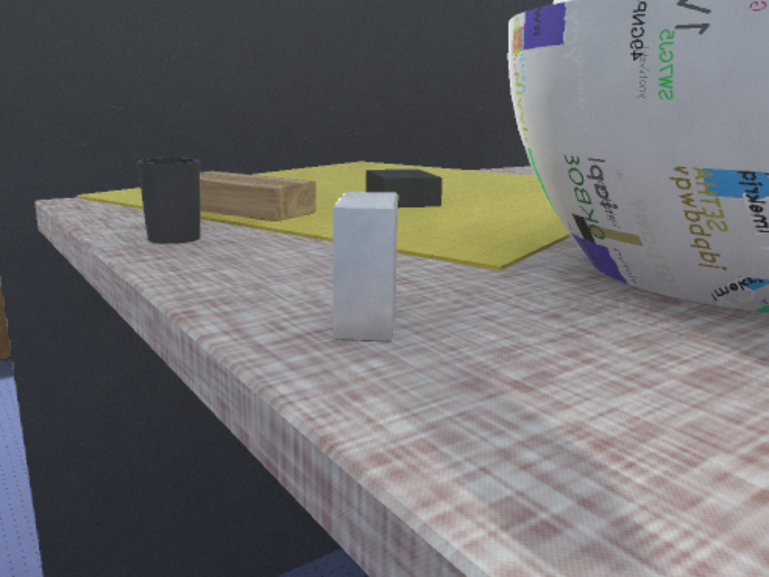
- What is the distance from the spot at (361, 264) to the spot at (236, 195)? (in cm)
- About 26.2cm.
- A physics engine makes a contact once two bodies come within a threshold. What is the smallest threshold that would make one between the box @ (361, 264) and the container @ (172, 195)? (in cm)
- About 16.3cm.
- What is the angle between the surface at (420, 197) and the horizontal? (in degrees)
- About 90 deg.
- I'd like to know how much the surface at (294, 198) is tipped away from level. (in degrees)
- About 90 deg.
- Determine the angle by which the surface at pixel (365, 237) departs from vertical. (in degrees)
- About 0 deg.
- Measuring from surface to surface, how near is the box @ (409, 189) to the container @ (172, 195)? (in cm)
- About 15.8cm.
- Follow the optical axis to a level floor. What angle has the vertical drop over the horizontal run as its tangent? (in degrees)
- About 17 deg.
